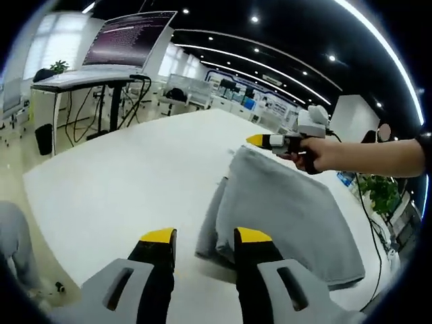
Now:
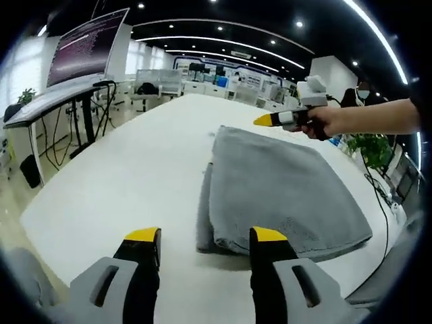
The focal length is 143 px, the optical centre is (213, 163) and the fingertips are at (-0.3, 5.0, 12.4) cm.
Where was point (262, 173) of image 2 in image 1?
[271, 197]
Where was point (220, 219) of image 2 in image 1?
[225, 228]
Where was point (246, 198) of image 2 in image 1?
[252, 216]
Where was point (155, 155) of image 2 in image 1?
[174, 158]
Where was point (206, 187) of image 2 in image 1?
[217, 198]
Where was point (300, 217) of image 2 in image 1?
[298, 245]
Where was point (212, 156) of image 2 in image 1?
[229, 171]
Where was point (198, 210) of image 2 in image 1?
[205, 216]
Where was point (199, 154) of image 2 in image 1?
[216, 167]
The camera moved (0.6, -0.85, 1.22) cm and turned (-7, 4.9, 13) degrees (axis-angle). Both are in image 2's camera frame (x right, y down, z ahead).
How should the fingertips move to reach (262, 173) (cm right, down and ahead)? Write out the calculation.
Match in image 1: (271, 197)
Lens distortion: small
Without the rotation = (271, 197) rotated by (7, -4.9, -13) degrees = (260, 167)
Parallax in y = 167 - 173 = -6 px, too small to triangulate
Depth by eye ~ 24.1 cm
Right of the camera ~ 8.8 cm
Down from the camera ~ 1.8 cm
Offset = (right, down, depth) - fingertips = (8.8, 1.8, 24.1) - (-0.3, 5.0, 12.4) = (9.1, -3.2, 11.7) cm
Between the fingers? no
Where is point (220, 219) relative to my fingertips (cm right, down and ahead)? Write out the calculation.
Match in image 1: (225, 228)
Lens distortion: too large to triangulate
Depth by eye ~ 13.7 cm
Right of the camera ~ 0.7 cm
Down from the camera ~ 5.7 cm
Offset = (right, down, depth) - fingertips = (0.7, 5.7, 13.7) - (-0.3, 5.0, 12.4) = (1.0, 0.7, 1.3) cm
Between the fingers? maybe
